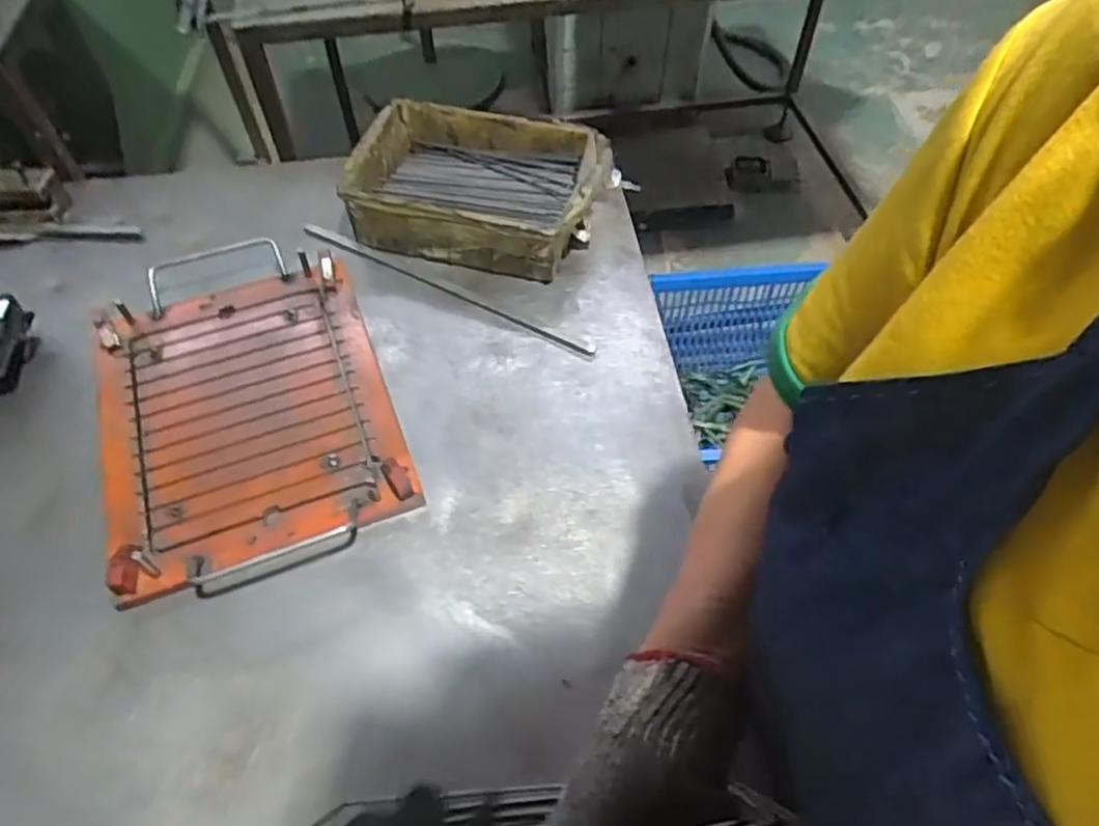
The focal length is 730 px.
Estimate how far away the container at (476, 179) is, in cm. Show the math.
Edges: (345, 161), (590, 210)
Physical span ≈ 27.1 cm
Span in pixels = √((590 - 345)² + (210 - 161)²) = 250 px
Distance from the camera = focal length × physical span / span in pixels = 730 × 27.1 / 250 = 79.1 cm
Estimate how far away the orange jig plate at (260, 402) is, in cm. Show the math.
Edges: (104, 583), (419, 476)
Physical span ≈ 30.4 cm
Span in pixels = √((419 - 104)² + (583 - 476)²) = 333 px
Distance from the camera = focal length × physical span / span in pixels = 730 × 30.4 / 333 = 66.6 cm
